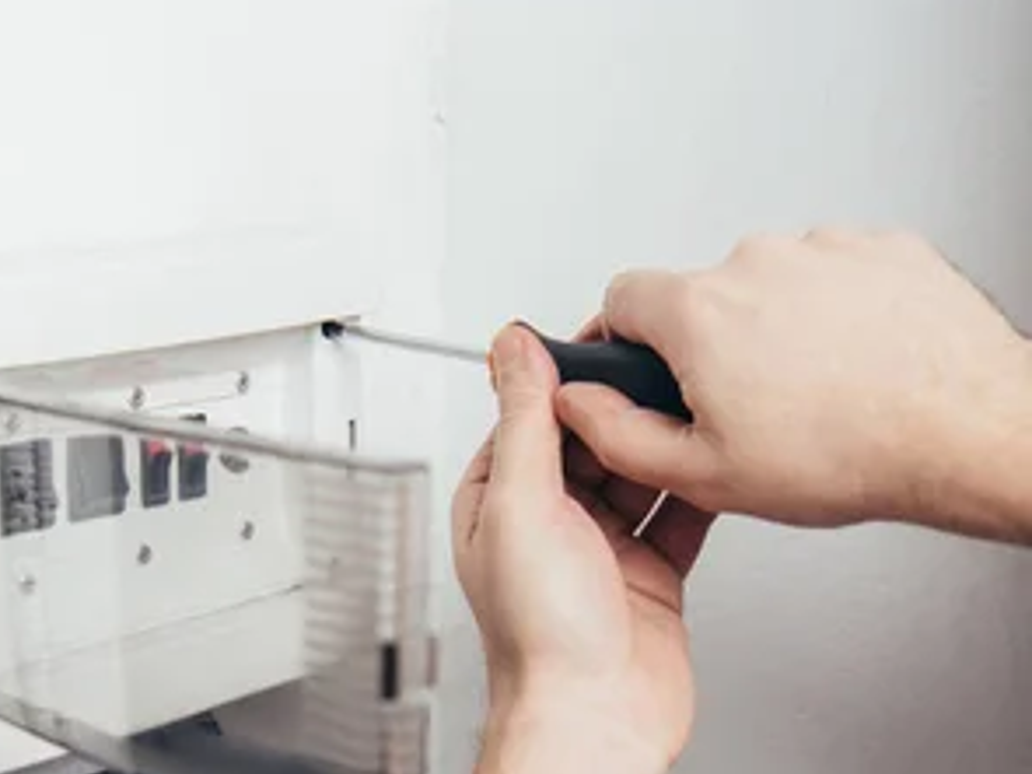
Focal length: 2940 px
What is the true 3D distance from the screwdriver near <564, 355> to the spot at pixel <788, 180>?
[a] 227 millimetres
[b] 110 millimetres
[a]
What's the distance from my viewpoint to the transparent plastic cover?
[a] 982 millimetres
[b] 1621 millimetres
[a]
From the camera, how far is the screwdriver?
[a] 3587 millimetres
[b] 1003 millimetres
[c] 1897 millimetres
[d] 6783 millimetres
[b]
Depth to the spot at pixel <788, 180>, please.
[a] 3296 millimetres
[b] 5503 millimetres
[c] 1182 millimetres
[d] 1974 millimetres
[c]
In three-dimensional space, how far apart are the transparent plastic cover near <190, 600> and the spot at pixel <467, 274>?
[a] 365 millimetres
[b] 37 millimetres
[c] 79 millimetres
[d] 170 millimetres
[a]
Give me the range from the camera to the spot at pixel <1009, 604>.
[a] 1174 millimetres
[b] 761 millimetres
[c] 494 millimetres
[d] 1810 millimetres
[a]
